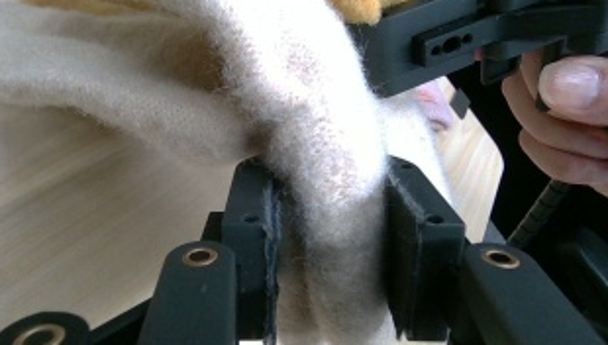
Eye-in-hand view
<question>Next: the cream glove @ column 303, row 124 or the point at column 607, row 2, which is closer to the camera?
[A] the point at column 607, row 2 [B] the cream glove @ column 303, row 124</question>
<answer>[B]</answer>
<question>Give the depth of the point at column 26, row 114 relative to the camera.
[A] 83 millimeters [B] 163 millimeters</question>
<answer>[B]</answer>
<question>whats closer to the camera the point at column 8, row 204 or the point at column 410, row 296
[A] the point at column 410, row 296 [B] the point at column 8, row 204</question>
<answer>[A]</answer>
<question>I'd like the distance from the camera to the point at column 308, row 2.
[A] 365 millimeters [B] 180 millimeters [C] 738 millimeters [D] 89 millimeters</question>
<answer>[D]</answer>
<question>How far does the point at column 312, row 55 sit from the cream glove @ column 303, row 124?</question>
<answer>14 millimeters</answer>
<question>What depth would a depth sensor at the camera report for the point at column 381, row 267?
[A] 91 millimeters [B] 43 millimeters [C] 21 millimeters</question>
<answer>[A]</answer>
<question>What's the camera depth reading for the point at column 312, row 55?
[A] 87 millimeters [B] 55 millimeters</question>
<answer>[A]</answer>
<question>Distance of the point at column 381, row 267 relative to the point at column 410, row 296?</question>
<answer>15 millimeters</answer>
